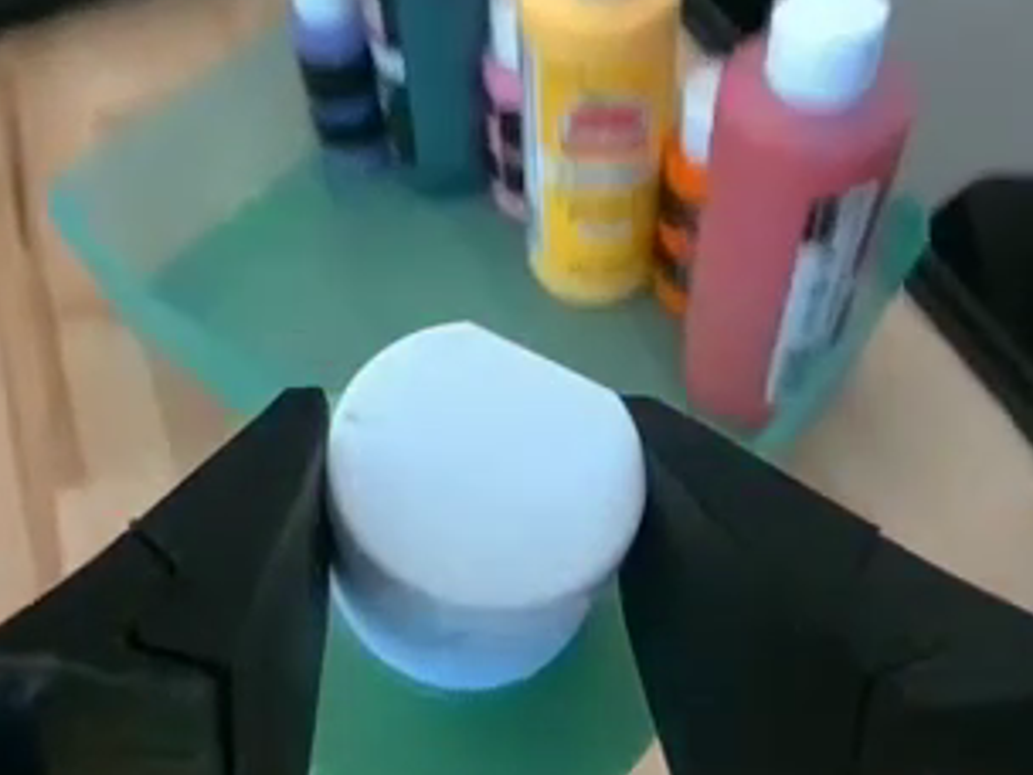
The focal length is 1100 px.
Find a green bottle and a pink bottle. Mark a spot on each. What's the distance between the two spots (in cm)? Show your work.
Green bottle: at (484, 732), depth ≈ 10.7 cm
Pink bottle: at (817, 103), depth ≈ 27.4 cm
Difference across the image ≈ 13.1 cm
Depth difference = 27.4 − 10.7 = 16.7 cm
Total distance = √(difference across the image² + depth difference²) = √(13.1² + 16.7²) = 21.2 cm
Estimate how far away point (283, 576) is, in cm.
7.7
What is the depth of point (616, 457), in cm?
9.5
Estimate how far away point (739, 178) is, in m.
0.30
